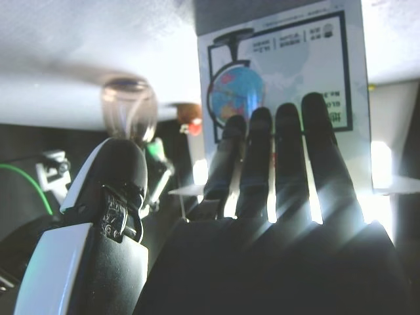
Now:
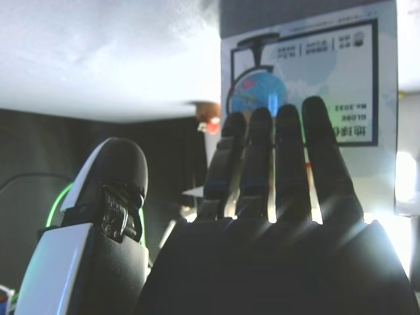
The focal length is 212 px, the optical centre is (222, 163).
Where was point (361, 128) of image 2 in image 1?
[336, 115]
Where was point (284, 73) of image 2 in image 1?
[261, 66]
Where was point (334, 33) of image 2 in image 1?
[305, 26]
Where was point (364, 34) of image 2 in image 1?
[333, 26]
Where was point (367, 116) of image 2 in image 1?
[341, 103]
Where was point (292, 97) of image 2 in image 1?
[270, 89]
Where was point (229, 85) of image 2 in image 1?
[208, 81]
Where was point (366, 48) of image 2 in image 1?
[335, 38]
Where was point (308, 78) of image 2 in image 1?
[284, 70]
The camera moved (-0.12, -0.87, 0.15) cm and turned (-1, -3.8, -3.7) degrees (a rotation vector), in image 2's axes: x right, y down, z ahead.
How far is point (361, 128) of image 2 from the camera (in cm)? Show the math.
Same point in image 1: (336, 115)
Lens distortion: small
Corrected for the turn = (336, 115) rotated by (1, 3.8, 3.7) degrees = (358, 117)
Disparity in y = 117 − 128 = -11 px
Pixels from centre = 117 − 163 = -46 px
Depth = (focal length × move down − pixels from centre × move ahead) ÷ disparity = (212 × (-0.87) − (-46) × 0.15) ÷ (-11) = (-184.44 − (-6.9)) ÷ (-11) = -177.54 ÷ (-11) = 16.1 cm
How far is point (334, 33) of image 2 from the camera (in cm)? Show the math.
Same point in image 1: (305, 26)
Lens distortion: small
Corrected for the turn = (305, 26) rotated by (1, 3.8, 3.7) degrees = (332, 23)
Disparity in y = 23 − 33 = -10 px
Pixels from centre = 23 − 163 = -140 px
Depth = (focal length × move down − pixels from centre × move ahead) ÷ disparity = (212 × (-0.87) − (-140) × 0.15) ÷ (-10) = (-184.44 − (-21)) ÷ (-10) = -163.44 ÷ (-10) = 16.3 cm
